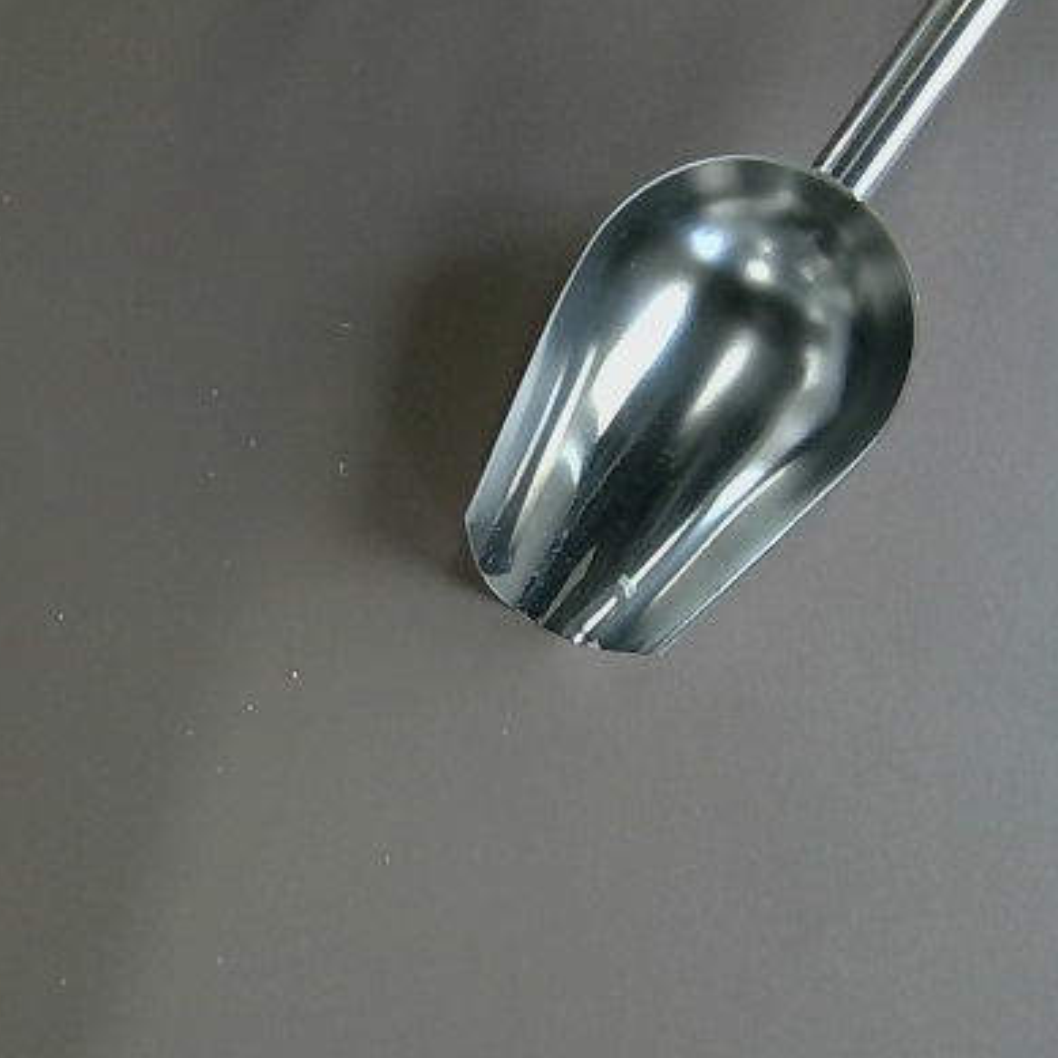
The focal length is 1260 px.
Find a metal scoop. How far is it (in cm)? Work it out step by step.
Pixel: (716, 368)
Endpoints: (645, 187), (913, 321)
Size in pixels = sqrt((913 - 645)^2 + (321 - 187)^2) = 300 px
Physical size: about 8.2 cm
Distance from the camera = focal length * physical size / size in pixels = 1260 * 8.2 / 300 = 34.4 cm
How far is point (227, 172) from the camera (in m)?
0.373
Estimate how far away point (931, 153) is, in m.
0.388
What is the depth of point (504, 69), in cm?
37.9
